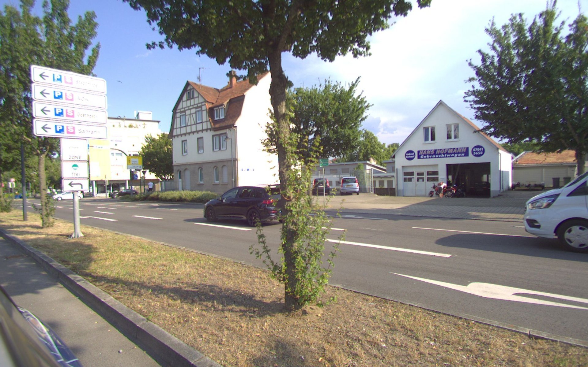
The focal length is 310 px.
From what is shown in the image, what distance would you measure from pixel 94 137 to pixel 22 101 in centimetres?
510

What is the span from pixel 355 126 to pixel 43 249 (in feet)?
47.8

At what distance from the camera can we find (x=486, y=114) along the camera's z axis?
12.1 metres

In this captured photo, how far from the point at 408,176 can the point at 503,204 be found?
11942mm

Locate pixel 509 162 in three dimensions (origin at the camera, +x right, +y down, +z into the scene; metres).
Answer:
(21.39, -1.86, 29.77)

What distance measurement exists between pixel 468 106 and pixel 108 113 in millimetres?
13452

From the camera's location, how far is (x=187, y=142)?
32327 millimetres

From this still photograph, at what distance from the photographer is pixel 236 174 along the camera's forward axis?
2727 cm

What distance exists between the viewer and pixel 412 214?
44.6 feet

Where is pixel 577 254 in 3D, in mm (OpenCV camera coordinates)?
(5714, 1391, 6059)

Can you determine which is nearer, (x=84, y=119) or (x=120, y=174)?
(x=84, y=119)

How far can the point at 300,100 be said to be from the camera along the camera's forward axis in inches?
116

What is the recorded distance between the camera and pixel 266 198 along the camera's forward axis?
413 inches

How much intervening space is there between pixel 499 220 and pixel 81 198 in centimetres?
5647

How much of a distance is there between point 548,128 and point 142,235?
1431cm

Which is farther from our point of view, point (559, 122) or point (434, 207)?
point (434, 207)

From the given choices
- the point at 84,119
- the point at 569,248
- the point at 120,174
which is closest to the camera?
the point at 569,248

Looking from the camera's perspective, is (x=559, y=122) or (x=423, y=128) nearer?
(x=559, y=122)

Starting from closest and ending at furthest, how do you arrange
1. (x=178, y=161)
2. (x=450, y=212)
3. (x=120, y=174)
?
(x=450, y=212) → (x=178, y=161) → (x=120, y=174)

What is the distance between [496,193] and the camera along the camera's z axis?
77.1 feet

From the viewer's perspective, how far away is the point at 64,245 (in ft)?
24.1

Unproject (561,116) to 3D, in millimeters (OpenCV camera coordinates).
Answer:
(9303, -2191, 10457)

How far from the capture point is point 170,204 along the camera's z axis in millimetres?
27662
